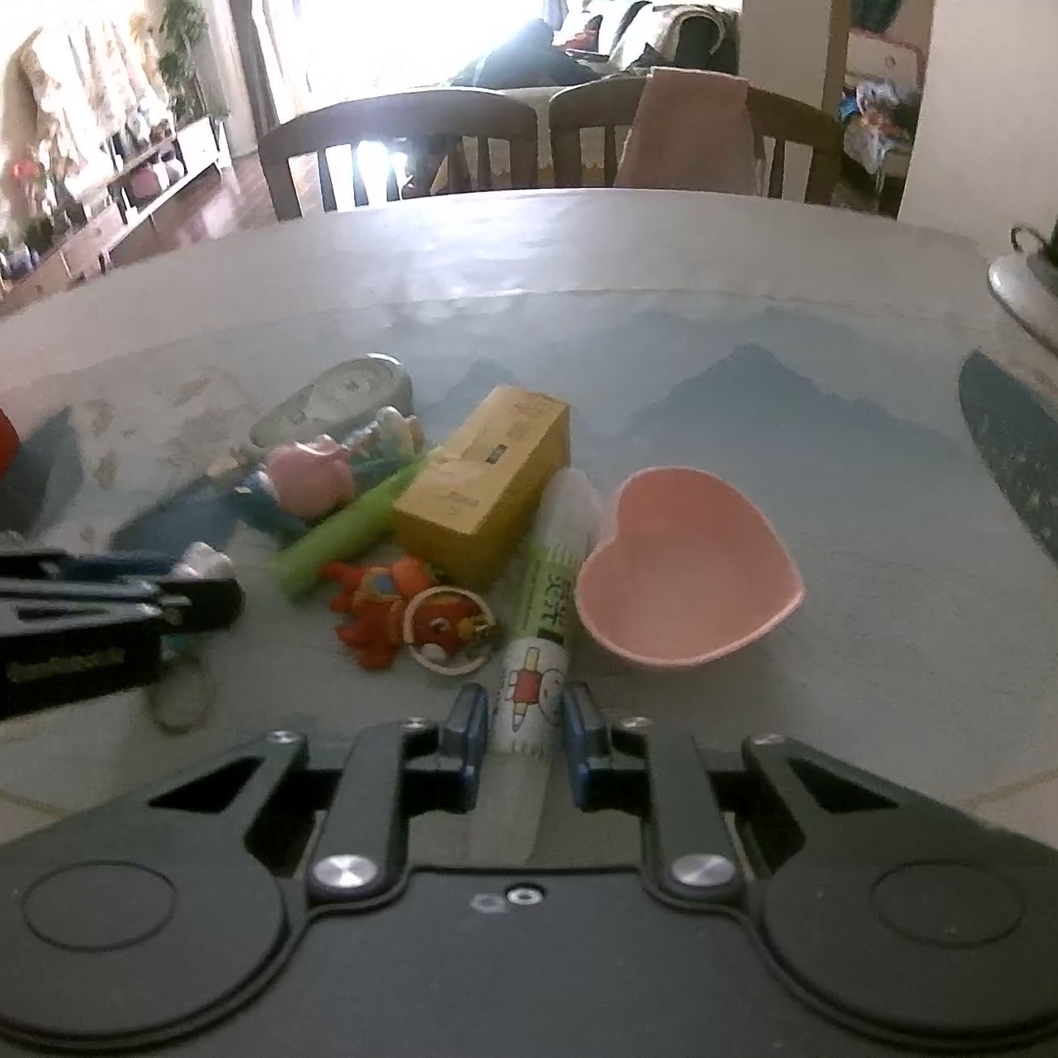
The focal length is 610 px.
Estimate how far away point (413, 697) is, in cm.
18.7
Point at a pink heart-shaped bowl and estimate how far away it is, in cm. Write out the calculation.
Pixel: (691, 574)
Edge pixels: (618, 492), (732, 652)
Size in the image = √((732 - 618)² + (652 - 492)²) = 196 px
Real size ≈ 6.4 cm
Distance = focal length · real size / size in the image = 610 · 6.4 / 196 = 19.9 cm
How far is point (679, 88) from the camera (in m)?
0.654
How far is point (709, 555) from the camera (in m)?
0.199
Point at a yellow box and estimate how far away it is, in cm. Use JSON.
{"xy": [465, 512], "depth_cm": 18.7}
